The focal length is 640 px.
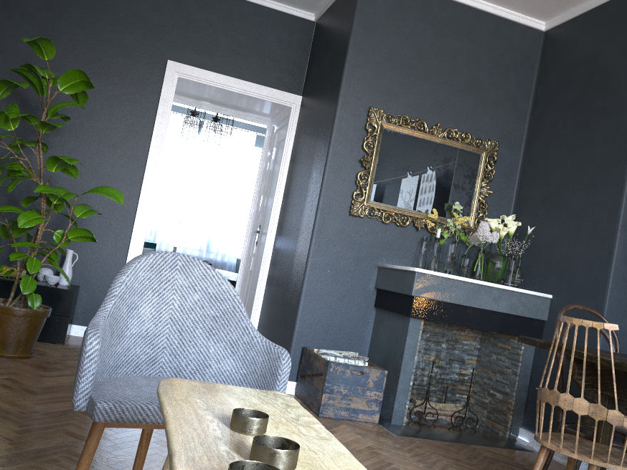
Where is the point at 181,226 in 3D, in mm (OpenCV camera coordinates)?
(-2007, -125, 9668)

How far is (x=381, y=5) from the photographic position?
4.45m

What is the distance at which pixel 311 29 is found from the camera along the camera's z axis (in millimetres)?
5490

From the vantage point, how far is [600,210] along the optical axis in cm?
386

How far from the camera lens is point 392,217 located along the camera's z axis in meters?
4.45

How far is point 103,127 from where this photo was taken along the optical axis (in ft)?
16.4

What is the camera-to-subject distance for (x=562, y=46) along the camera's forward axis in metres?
4.56

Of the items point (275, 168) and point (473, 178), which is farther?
point (275, 168)

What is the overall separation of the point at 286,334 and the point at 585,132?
2.41 metres

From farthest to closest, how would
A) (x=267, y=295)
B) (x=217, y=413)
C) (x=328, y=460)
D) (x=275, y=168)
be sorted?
(x=275, y=168) → (x=267, y=295) → (x=217, y=413) → (x=328, y=460)

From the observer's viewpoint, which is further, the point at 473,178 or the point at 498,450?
the point at 473,178

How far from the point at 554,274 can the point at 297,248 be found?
69.5 inches

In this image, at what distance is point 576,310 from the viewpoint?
12.8ft

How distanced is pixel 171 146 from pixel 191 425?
351 inches

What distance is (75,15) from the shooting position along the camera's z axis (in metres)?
4.95

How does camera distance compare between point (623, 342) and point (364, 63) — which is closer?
point (623, 342)

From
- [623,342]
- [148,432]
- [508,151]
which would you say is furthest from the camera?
[508,151]

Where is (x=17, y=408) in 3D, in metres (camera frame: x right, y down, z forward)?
(-1.30, 0.76, 2.81)

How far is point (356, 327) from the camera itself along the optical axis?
14.4 ft

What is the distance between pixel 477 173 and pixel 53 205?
2889 millimetres

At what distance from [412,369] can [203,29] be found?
3.21 metres

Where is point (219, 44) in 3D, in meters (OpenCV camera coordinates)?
(-0.77, -1.58, 5.27)

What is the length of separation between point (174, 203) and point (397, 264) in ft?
19.0
